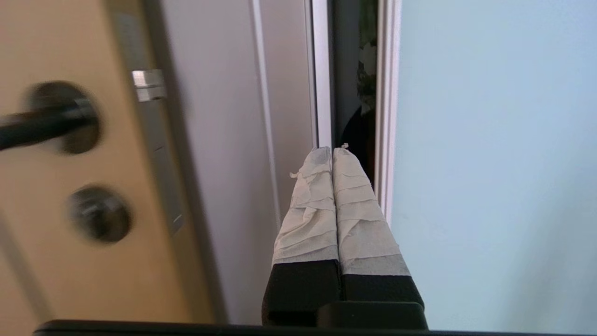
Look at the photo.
Which has the larger distance to the camera, pixel x=478, y=19 or pixel x=467, y=236?
Answer: pixel x=467, y=236
How far is pixel x=561, y=215 from me, looking through this camera in inches?
Answer: approx. 14.8 inches
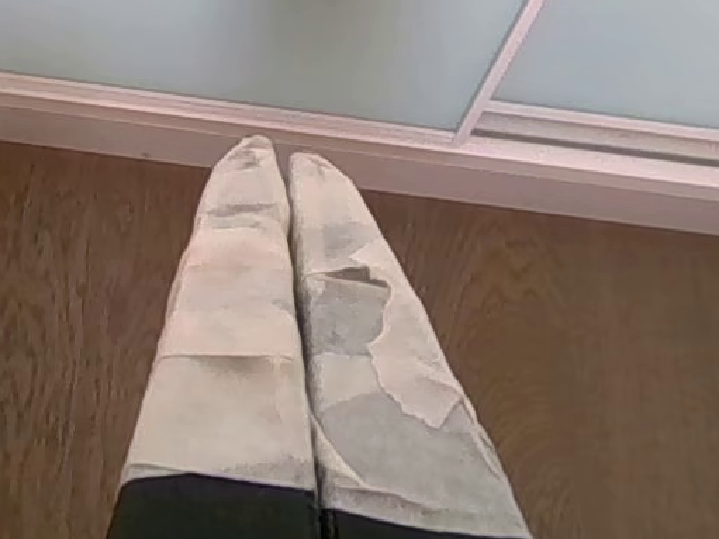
Which has the larger distance to the camera, pixel x=685, y=349 or pixel x=602, y=6?
Answer: pixel x=685, y=349
How far is pixel x=583, y=163 from me, looking through this camera in inches?
Answer: approx. 34.4 inches
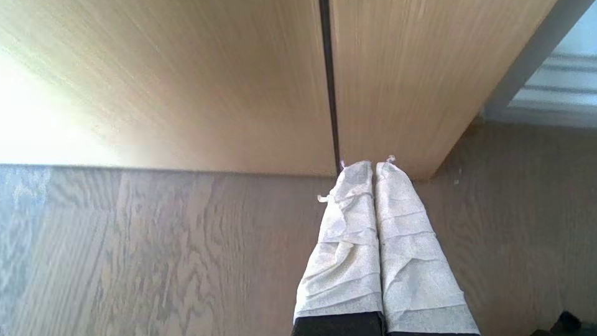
Which has the larger distance to the camera, pixel x=124, y=213 or pixel x=148, y=129?
Answer: pixel x=124, y=213
How far is pixel x=279, y=190 from me, looking through this camera in inches?
Answer: approx. 28.9 inches
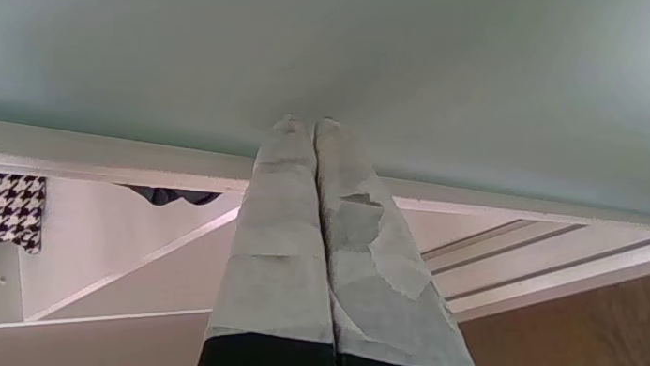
How far is pixel x=92, y=238 from me, looking through this camera in inches?
Answer: approx. 24.8 inches
